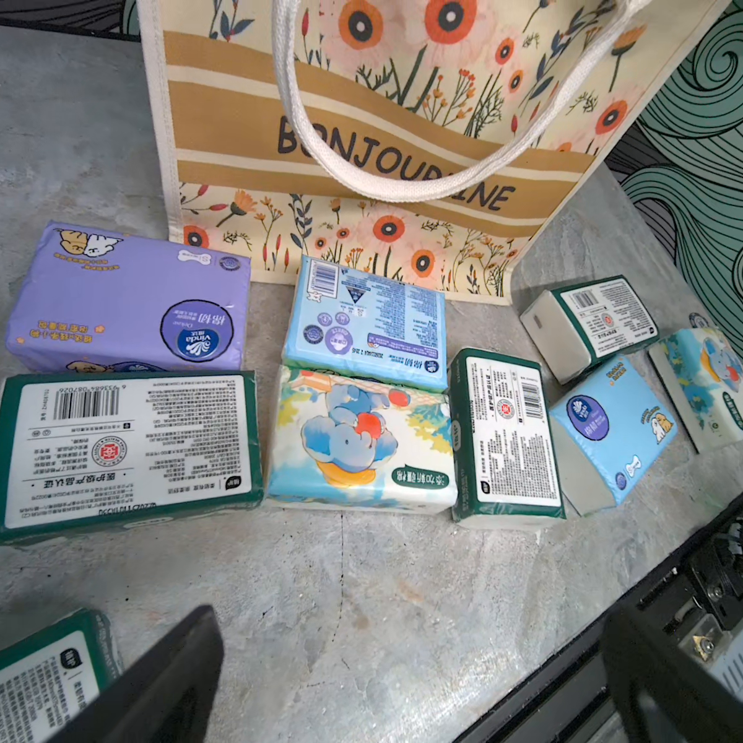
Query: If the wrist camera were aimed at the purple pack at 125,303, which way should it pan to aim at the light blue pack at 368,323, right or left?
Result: right
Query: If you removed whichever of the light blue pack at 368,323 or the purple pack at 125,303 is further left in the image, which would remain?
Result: the light blue pack
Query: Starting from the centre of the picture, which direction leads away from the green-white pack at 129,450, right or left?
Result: right
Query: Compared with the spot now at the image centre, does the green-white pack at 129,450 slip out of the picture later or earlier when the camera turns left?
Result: later
